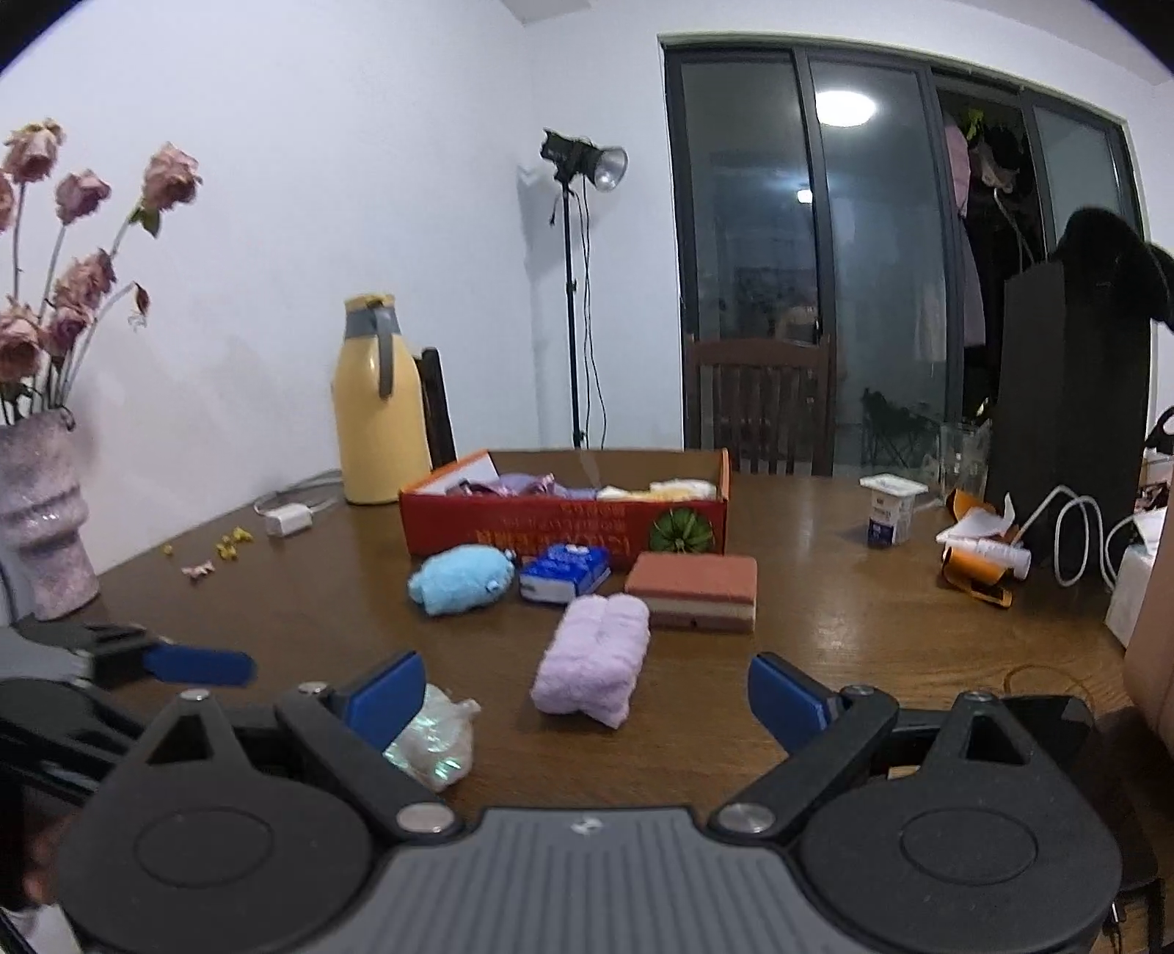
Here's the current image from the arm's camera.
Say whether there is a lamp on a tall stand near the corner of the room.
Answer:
Yes, there is.
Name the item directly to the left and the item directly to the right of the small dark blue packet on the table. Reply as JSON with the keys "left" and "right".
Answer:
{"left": "fluffy light blue object", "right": "reddish-brown block with a pale layer"}
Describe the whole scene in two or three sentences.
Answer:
A gripper with blue-tipped jaws faces a brown wooden table holding an open red box, several small soft or colourful items, a yellow vacuum flask and a vase of dried pink flowers. Behind the table are white walls, a lamp on a tall stand, a wooden chair and dark-framed sliding glass doors. Some crumpled orange and white scraps and a white cable lie on the right side of the table.
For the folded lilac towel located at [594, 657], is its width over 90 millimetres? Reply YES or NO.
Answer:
NO
